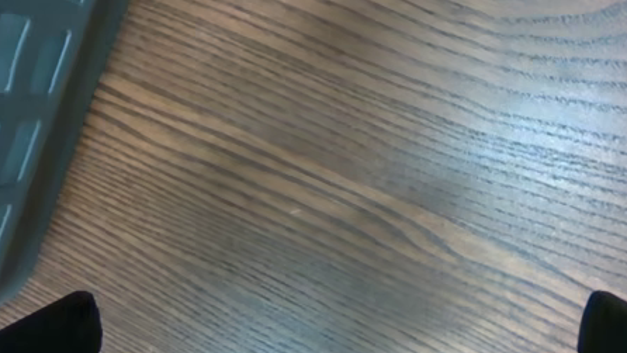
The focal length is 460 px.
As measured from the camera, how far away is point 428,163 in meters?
0.20

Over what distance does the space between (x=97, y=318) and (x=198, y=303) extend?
131mm

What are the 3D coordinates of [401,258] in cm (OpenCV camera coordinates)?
(4.0, 3.7, 20.8)

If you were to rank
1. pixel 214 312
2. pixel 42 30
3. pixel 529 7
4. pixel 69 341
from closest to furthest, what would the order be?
pixel 69 341, pixel 42 30, pixel 529 7, pixel 214 312

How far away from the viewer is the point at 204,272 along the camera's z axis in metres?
0.23

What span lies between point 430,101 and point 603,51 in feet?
0.25

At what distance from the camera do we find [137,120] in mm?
224

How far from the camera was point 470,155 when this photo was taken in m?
0.20

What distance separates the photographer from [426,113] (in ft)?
0.66

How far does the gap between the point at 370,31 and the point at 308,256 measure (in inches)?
4.20

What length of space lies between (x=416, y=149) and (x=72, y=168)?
16.9cm

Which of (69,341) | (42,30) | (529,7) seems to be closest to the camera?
(69,341)

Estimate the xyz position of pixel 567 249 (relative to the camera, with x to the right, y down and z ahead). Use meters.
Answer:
(0.110, 0.032, 0.195)

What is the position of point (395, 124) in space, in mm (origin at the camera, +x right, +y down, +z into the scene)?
(37, -23, 203)

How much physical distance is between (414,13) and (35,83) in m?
0.15

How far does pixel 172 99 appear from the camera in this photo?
0.721 ft

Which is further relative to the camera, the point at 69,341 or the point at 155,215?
the point at 155,215

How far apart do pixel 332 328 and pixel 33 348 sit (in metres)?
0.15

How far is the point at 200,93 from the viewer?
0.712 feet

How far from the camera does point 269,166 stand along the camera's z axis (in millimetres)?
214

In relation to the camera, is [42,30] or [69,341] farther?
[42,30]

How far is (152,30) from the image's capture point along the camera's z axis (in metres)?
0.22

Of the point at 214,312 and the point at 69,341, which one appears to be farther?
the point at 214,312
